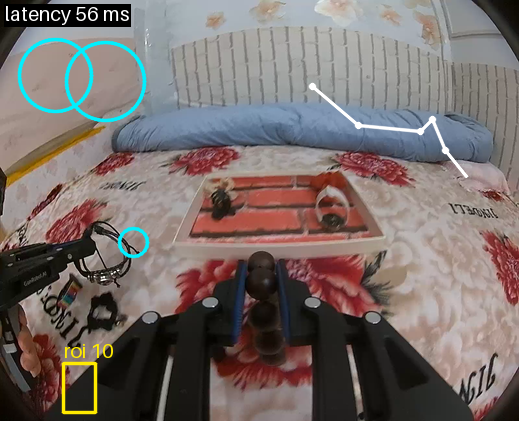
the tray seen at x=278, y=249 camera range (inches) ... 10.8
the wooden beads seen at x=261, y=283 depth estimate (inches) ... 4.0
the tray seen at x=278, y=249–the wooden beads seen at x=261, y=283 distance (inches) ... 6.9
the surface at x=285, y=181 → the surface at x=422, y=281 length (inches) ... 14.4
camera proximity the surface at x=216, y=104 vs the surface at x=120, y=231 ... surface at x=120, y=231
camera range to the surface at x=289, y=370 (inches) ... 6.2
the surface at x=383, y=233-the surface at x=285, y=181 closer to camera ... surface at x=383, y=233
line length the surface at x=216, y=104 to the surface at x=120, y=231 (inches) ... 40.0
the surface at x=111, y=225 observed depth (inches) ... 14.7
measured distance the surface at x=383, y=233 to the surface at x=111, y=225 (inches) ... 21.8
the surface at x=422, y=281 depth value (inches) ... 8.4
